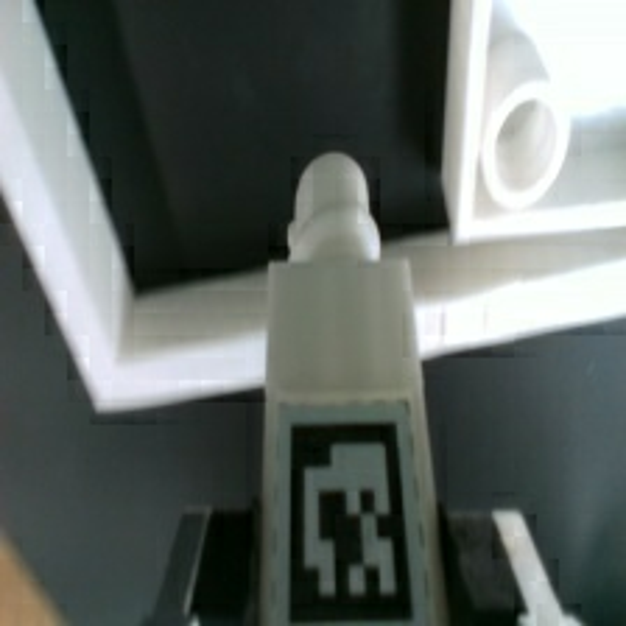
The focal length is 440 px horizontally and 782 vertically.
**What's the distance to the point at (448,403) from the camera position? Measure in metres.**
0.282 m.

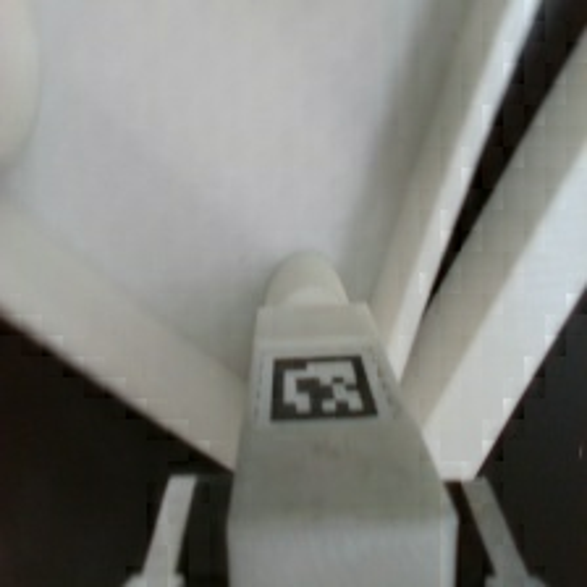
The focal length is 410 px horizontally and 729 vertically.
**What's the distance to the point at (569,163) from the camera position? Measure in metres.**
0.122 m.

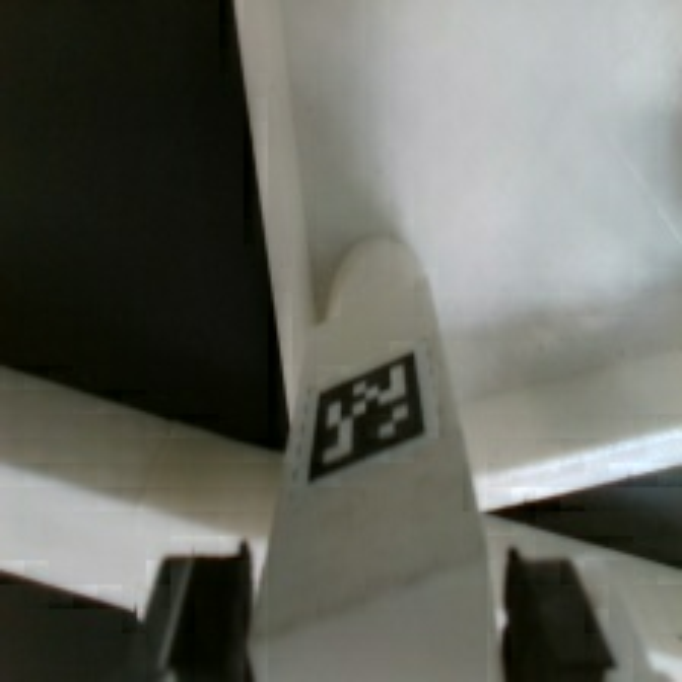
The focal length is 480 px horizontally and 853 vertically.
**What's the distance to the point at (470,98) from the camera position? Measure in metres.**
0.134 m.

